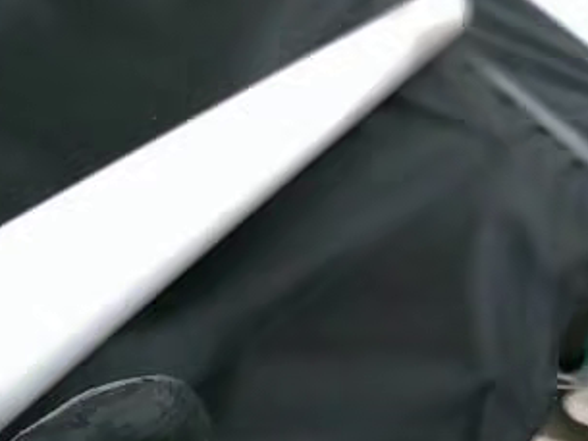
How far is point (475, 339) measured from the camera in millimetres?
236

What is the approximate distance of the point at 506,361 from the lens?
23.7 cm

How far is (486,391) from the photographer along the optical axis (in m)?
0.225

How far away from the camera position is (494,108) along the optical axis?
13.06 inches

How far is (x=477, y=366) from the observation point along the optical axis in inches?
9.02

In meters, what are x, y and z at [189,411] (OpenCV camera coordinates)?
(-0.013, 0.024, 0.096)

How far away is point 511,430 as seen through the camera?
0.733 feet

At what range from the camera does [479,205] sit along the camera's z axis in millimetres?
283

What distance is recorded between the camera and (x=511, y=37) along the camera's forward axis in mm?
374

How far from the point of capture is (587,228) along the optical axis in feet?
0.993

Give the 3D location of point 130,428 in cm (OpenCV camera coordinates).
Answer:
(-1.8, 2.3, 8.4)
